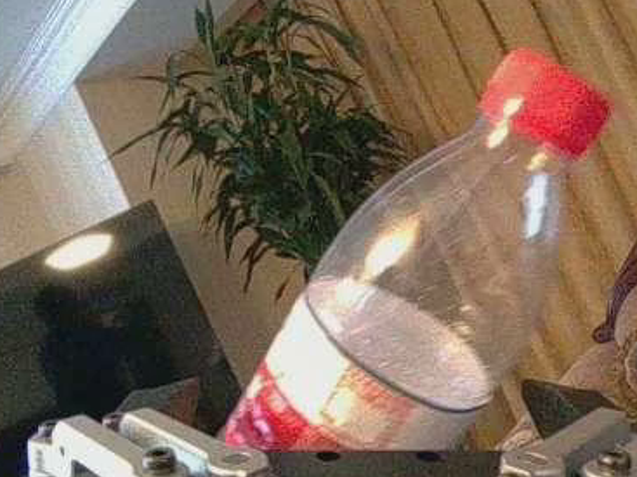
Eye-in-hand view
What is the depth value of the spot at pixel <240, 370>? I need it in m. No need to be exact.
2.89 m
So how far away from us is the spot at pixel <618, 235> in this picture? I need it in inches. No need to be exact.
92 in
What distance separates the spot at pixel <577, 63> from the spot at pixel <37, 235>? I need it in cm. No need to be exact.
260 cm
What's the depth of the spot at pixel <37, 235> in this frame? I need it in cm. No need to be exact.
340 cm
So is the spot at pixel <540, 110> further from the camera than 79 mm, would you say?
yes
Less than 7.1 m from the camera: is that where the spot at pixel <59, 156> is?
yes
